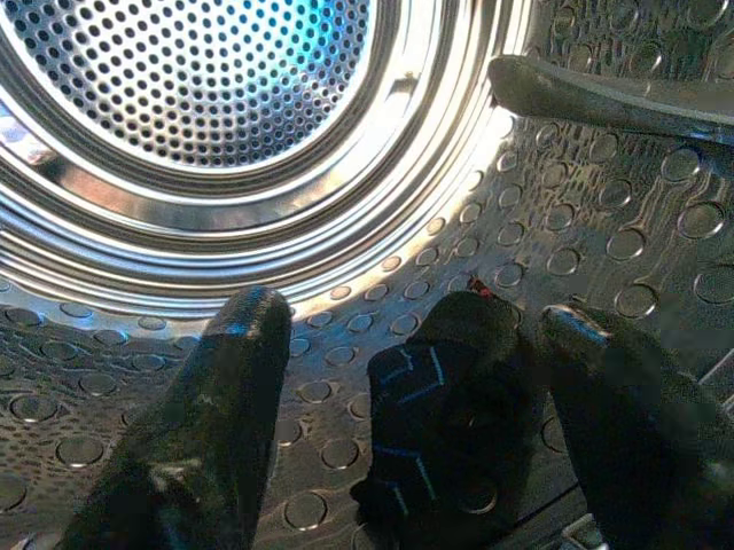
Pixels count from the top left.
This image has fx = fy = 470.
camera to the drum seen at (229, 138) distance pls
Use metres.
0.495 m.
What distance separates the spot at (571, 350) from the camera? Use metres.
0.084 m.
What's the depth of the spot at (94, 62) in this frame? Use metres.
0.433 m.
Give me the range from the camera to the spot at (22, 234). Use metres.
0.412 m.
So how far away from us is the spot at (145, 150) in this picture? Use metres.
0.475 m.
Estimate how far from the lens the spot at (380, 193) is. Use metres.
0.506 m.
